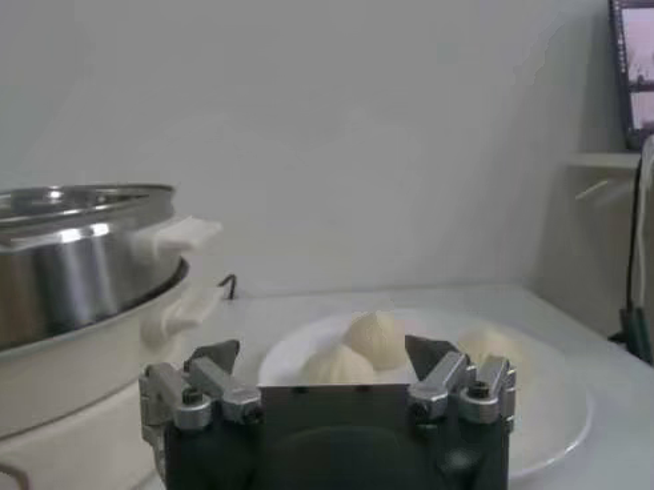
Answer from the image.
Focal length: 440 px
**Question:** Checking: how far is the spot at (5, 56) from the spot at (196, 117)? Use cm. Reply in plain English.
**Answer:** Somewhere around 26.5 cm.

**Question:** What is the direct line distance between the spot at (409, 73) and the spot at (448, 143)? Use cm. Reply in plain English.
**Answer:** Somewhere around 12.7 cm.

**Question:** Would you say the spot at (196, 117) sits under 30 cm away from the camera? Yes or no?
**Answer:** no

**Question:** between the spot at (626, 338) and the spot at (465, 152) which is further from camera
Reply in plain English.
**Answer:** It's the spot at (465, 152).

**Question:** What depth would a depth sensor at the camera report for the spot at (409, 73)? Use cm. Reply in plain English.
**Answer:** Somewhere near 69.7 cm.

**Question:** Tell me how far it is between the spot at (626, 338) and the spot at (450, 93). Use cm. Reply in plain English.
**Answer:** Best guess: 43.5 cm.

